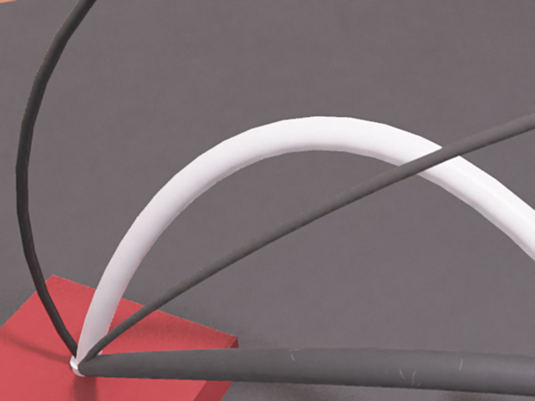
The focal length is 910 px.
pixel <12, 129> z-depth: 26.7 in
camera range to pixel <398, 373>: 9.1 in
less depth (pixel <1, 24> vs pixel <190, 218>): pixel <190, 218>
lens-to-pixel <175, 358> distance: 11.8 in
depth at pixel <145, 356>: 12.8 in
